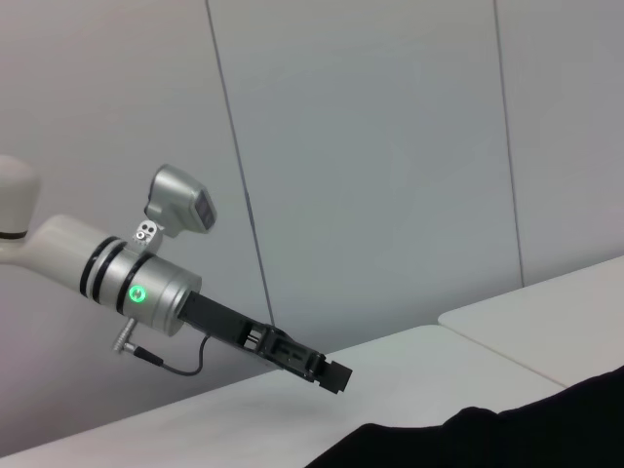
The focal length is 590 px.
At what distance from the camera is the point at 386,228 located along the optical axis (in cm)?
85.2

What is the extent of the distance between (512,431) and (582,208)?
1.724 feet

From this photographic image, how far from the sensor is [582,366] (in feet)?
2.07

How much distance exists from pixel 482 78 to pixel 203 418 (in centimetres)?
59.2

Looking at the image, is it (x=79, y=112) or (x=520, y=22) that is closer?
(x=79, y=112)

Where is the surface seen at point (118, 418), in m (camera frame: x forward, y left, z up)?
(0.785, 0.262, -0.241)

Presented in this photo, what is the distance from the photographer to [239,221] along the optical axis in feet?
2.61

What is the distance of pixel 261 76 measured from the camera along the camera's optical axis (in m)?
0.77

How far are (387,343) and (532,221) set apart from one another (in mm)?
316

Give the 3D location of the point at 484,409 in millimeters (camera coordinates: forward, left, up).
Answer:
(562, -157, -164)

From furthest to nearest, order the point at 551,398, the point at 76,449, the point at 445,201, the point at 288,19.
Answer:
the point at 445,201 → the point at 288,19 → the point at 76,449 → the point at 551,398

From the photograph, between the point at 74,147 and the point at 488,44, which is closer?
the point at 74,147

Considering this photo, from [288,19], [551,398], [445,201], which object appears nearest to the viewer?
[551,398]

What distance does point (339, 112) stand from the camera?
0.80 metres

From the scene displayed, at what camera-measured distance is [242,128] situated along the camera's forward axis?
773mm

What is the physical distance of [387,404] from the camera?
63.3cm

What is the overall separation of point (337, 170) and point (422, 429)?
0.38 m

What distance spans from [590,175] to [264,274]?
53.0cm

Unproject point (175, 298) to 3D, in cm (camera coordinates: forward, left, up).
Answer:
(49.3, 11.9, -5.2)

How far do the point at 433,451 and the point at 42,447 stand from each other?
0.46m

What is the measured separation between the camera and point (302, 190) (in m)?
0.81

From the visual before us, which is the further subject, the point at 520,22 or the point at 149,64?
the point at 520,22

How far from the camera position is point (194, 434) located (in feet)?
2.15
